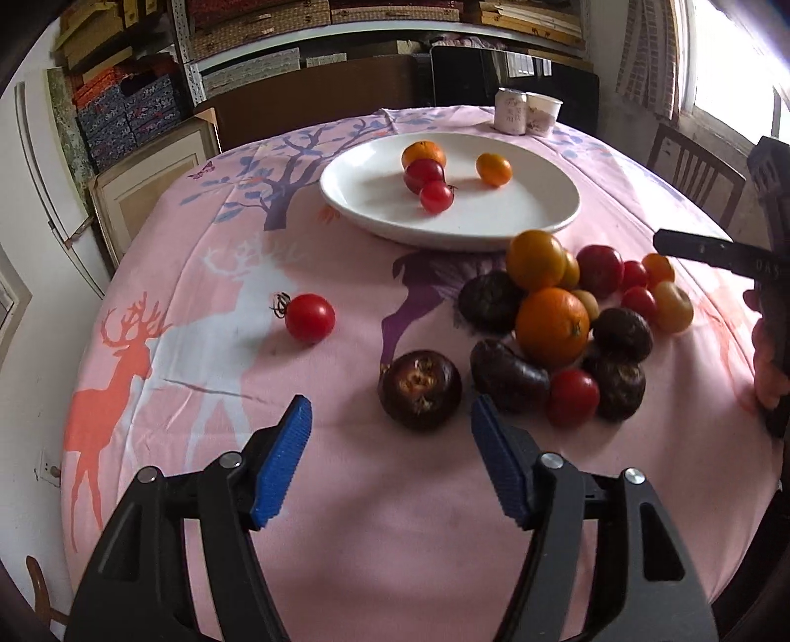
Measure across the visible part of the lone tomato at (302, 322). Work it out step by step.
Actual size ≈ 2.8 cm
Edges: (302, 341), (304, 294)
Size in pixels = √((304 - 302)² + (341 - 294)²) = 47 px
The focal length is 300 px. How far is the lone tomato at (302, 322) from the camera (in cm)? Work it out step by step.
Distance from the camera = focal length × actual size / size in pixels = 300 × 2.8 / 47 = 17.9 cm
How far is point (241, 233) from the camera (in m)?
0.275
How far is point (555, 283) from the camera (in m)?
0.156
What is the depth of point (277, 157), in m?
0.418
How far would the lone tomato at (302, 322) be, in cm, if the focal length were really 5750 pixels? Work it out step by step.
Distance from the camera = focal length × actual size / size in pixels = 5750 × 2.8 / 47 = 342.6 cm
